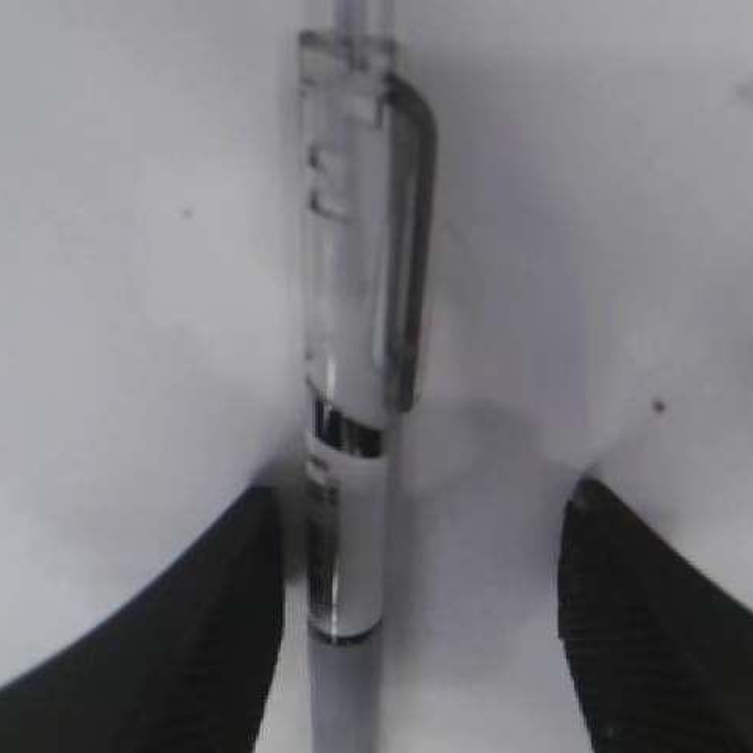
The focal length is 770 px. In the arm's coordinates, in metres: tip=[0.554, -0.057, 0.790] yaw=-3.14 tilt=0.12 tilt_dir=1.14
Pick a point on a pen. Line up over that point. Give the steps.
Pen: at (352, 394)
Spot straight below the gripper: (418, 508)
Error right in the picture ≈ -0.009 m
Error up in the picture ≈ 0.028 m
Picture right, in the arm's axes = (cos(yaw), sin(yaw)) = (cos(-3.14), sin(-3.14)) = (-1.000, -0.002)
Picture up, in the arm's axes = (-sin(yaw), cos(yaw)) = (0.002, -1.000)
Move = error right * picture right + error up * picture up = -0.009 * (-1.000, -0.002) + 0.028 * (0.002, -1.000) = (0.009, -0.028) m
Target = tip + move = (0.554, -0.057) + (0.009, -0.028) = (0.563, -0.085) m
Length of the move = sqrt(0.009^2 + (-0.028)^2) = 0.029 m
Lined up to begin with (within 0.02 m)? 0.029 >= 0.02, so no
